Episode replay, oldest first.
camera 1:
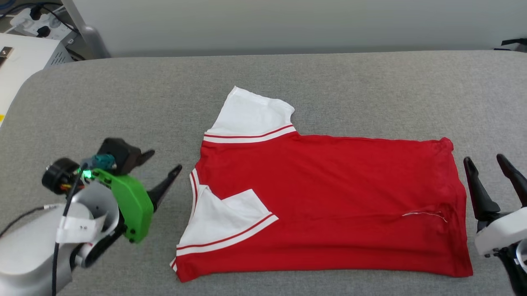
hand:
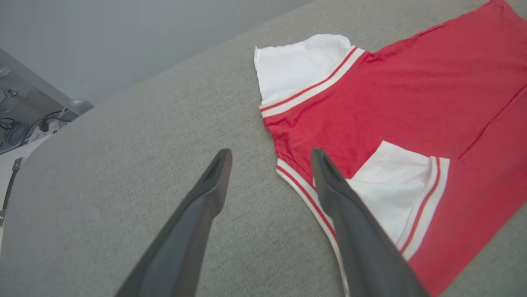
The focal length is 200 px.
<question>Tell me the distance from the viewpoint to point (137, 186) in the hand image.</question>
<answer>23.1 cm</answer>
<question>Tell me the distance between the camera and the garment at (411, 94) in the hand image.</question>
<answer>23.5 cm</answer>
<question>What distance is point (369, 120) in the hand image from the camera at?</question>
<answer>22.7 cm</answer>
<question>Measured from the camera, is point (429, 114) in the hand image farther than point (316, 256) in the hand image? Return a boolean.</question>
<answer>True</answer>
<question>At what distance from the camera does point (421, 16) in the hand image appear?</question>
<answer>30.8 cm</answer>
